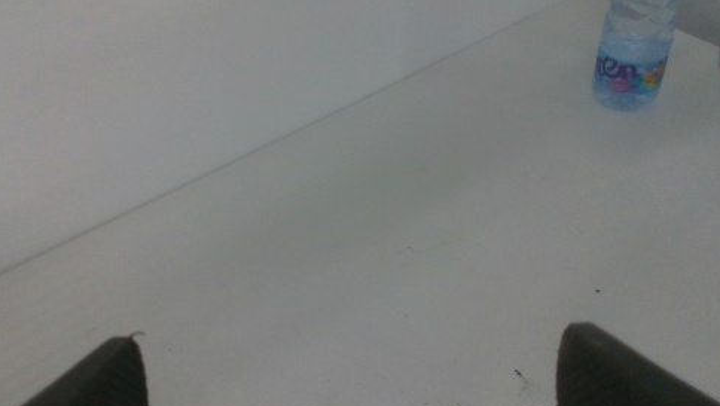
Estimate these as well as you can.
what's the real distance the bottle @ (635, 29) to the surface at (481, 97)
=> 15.7 cm.
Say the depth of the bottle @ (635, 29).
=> 64.1 cm.
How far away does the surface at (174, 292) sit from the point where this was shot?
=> 56.7 cm.
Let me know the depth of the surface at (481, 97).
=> 71.8 cm.
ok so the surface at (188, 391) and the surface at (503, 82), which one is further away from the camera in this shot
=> The surface at (503, 82).
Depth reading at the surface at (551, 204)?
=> 59.9 cm.
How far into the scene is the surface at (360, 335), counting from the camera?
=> 51.8 cm.
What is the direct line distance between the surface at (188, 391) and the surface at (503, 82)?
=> 45.4 cm.
